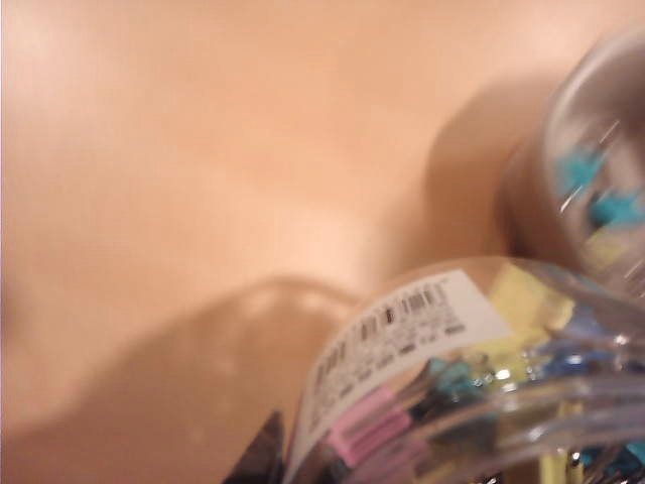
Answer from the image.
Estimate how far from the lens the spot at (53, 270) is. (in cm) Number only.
15.5
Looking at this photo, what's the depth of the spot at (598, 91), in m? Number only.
0.222
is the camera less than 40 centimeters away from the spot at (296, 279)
Yes.
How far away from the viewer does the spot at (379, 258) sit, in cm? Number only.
18.9
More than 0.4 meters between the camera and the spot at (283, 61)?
No.
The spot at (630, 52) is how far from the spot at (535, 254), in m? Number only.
0.088
